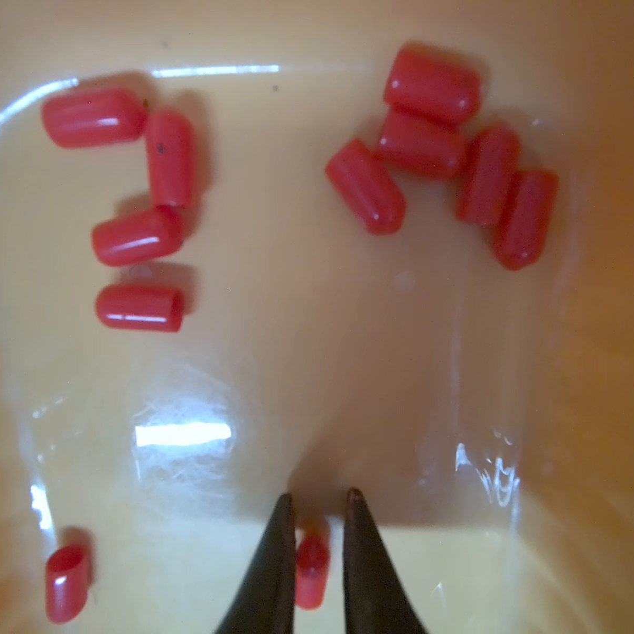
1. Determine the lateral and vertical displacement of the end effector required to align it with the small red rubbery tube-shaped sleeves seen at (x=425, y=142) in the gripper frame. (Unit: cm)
2.0 to the right; 8.4 up
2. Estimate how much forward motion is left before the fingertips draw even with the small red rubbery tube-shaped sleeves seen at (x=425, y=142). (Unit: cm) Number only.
1.5
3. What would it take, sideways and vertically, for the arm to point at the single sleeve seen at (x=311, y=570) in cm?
0.3 to the left; 1.4 down
